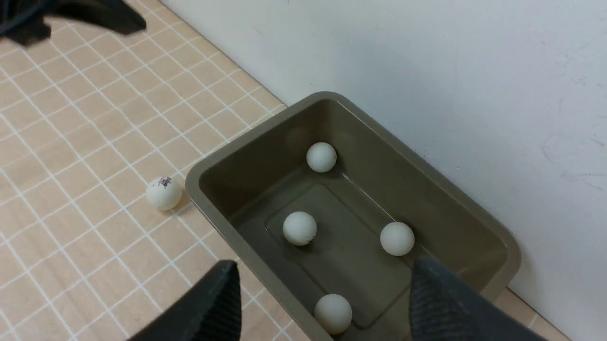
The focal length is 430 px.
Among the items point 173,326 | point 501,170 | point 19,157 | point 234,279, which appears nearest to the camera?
point 173,326

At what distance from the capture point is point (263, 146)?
50.7 cm

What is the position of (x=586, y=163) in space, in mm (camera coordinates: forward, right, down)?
(361, 229, -12)

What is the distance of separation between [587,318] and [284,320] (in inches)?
12.74

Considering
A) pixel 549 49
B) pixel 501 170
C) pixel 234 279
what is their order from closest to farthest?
pixel 234 279 → pixel 549 49 → pixel 501 170

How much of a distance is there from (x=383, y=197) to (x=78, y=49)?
1.681 feet

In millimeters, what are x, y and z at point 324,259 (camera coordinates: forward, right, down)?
(514, 14, 97)

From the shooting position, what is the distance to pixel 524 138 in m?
0.390

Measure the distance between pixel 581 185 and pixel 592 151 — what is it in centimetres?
3.8

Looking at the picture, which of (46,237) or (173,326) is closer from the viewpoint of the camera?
(173,326)

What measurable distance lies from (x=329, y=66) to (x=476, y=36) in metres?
0.201

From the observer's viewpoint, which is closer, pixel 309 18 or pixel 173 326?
pixel 173 326

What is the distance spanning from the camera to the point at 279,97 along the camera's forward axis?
65.3 centimetres

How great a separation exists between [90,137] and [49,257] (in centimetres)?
17.1

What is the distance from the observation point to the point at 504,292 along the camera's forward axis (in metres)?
0.518

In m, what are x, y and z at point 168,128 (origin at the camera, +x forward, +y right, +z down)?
(0.598, -0.200, -0.069)

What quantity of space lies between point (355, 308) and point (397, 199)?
142 millimetres

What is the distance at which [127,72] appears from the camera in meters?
0.646

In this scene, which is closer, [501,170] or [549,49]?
[549,49]

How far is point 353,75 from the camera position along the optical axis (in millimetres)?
507

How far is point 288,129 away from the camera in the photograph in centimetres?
52.3

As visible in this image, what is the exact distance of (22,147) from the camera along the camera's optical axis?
0.556m

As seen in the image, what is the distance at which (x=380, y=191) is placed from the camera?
0.548 meters
